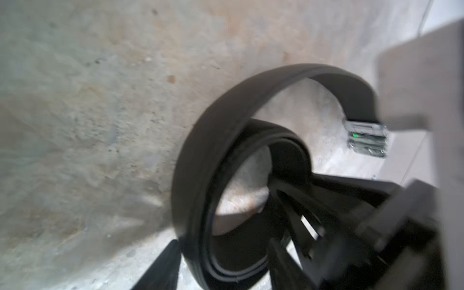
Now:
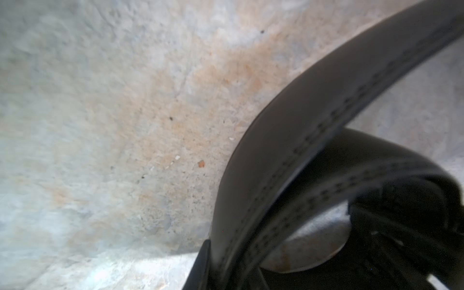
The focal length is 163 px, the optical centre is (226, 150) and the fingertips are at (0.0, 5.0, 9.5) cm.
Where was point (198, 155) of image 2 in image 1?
[171, 68]
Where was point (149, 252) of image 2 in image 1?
[71, 175]
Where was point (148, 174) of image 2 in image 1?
[105, 61]
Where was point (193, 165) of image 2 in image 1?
[163, 76]
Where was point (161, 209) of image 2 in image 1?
[108, 115]
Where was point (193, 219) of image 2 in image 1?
[145, 141]
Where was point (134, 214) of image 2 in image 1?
[65, 109]
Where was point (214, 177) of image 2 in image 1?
[180, 99]
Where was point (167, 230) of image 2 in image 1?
[108, 147]
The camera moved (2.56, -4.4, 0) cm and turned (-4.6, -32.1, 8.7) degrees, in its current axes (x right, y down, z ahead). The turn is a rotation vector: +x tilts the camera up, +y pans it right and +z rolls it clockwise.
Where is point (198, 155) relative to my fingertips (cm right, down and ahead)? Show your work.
Match in image 1: (171, 68)
Lens distortion: small
Corrected for the turn = (171, 68) rotated by (4.6, 32.1, -8.7) degrees = (251, 57)
Shift in y = 57 − 155 = -98 px
Pixels from centre = 57 − 150 = -93 px
Depth = (focal length × move down − pixels from centre × move ahead) / shift = (163 × (-4.4) − (-93) × 0) / (-98) = (-717.2 − 0) / (-98) = -717.2 / (-98) = 7.3 cm
Right of the camera = (x − centre x) × depth / focal length = (198 − 226) × 7.3 / 163 = -1.3 cm
Down from the camera = (y − centre y) × depth / focal length = (155 − 150) × 7.3 / 163 = 0.2 cm
From the fingertips = (right, down, depth) − fingertips = (-1.3, 0.2, 7.3) − (0.0, 5.0, 9.5) = (-1.3, -4.8, -2.2) cm
Between the fingers? no
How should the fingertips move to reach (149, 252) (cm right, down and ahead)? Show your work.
Match in image 1: (71, 175)
Lens distortion: small
Corrected for the turn = (71, 175) rotated by (4.6, 32.1, -8.7) degrees = (196, 168)
Shift in y = 168 − 252 = -84 px
Pixels from centre = 168 − 150 = 18 px
Depth = (focal length × move down − pixels from centre × move ahead) / shift = (163 × (-4.4) − 18 × 0) / (-84) = (-717.2 − 0) / (-84) = -717.2 / (-84) = 8.5 cm
Right of the camera ≈ -4.0 cm
Down from the camera ≈ 5.0 cm
From the fingertips = (right, down, depth) − fingertips = (-4.0, 5.0, 8.5) − (0.0, 5.0, 9.5) = (-4.0, 0.0, -1.0) cm
Between the fingers? maybe
